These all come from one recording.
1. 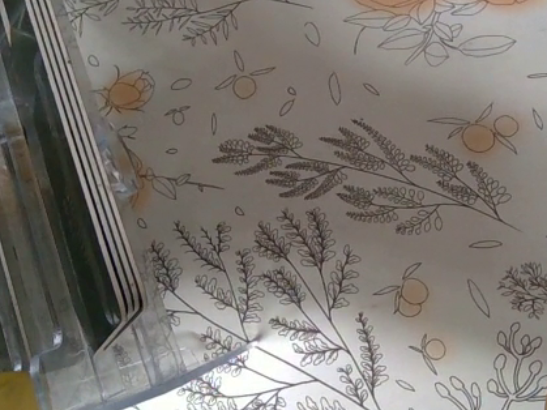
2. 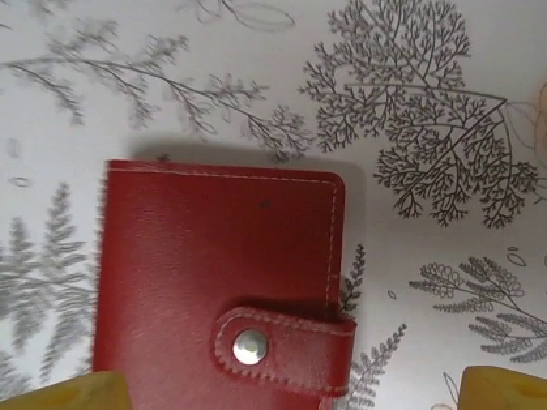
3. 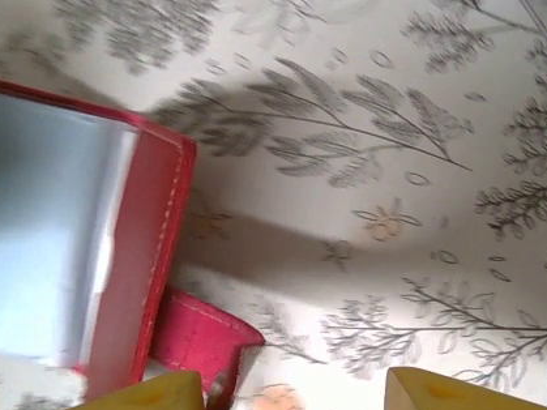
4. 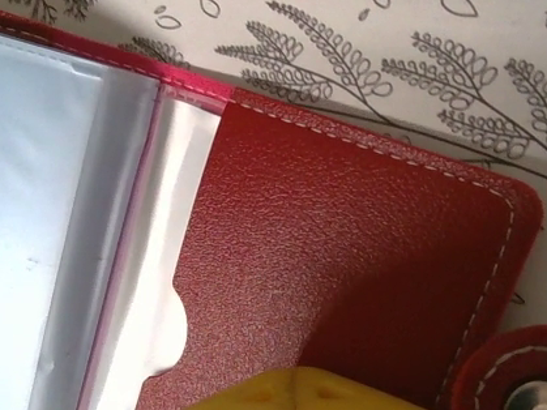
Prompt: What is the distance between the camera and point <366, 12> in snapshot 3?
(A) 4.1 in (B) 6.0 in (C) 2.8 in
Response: B

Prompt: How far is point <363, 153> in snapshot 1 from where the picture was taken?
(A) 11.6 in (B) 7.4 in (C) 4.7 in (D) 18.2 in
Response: B

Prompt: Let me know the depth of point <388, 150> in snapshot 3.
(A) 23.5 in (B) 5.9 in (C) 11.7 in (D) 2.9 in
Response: B

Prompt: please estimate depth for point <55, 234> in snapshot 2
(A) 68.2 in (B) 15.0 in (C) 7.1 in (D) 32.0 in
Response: C

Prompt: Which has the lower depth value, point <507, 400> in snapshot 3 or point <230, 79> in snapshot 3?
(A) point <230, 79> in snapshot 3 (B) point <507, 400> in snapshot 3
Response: B

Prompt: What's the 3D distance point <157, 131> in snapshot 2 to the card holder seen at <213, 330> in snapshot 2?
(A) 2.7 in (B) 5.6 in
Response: A

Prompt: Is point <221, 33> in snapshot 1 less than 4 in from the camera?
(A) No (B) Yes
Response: A

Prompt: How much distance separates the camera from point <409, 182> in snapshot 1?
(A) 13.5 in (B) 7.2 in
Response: B

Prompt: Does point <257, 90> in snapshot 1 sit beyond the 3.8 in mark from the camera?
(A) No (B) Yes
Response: B

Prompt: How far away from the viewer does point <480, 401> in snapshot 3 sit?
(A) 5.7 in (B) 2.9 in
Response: B

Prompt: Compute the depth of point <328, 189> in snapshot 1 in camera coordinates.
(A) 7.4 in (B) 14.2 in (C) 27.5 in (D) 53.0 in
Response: A

